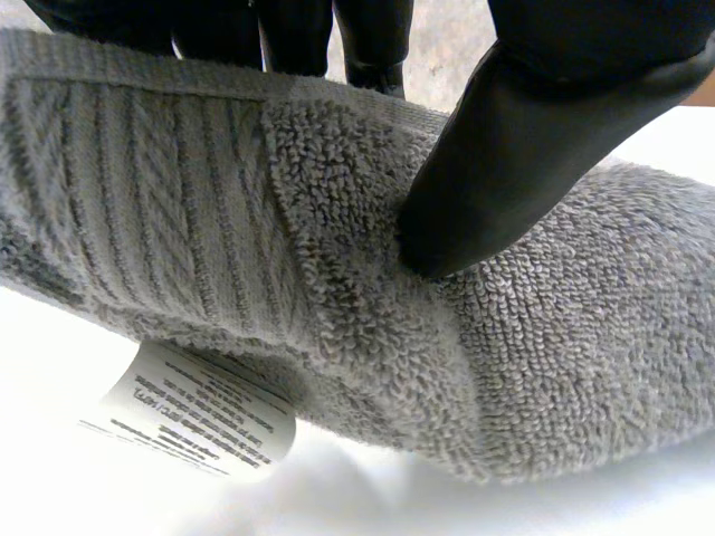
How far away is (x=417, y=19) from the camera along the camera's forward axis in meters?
0.779

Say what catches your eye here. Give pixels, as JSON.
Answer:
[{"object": "towel", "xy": [225, 190]}, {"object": "white printed care label", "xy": [196, 412]}]

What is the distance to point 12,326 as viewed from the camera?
473 mm

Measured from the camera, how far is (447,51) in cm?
84.0

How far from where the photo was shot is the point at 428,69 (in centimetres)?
83.0

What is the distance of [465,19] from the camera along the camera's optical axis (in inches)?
32.94

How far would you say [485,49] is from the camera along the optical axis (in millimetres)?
887

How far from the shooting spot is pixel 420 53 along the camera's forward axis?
2.652 feet

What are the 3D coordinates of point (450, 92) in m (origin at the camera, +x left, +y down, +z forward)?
(-0.185, -0.361, 0.876)

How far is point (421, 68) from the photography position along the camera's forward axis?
0.821 m
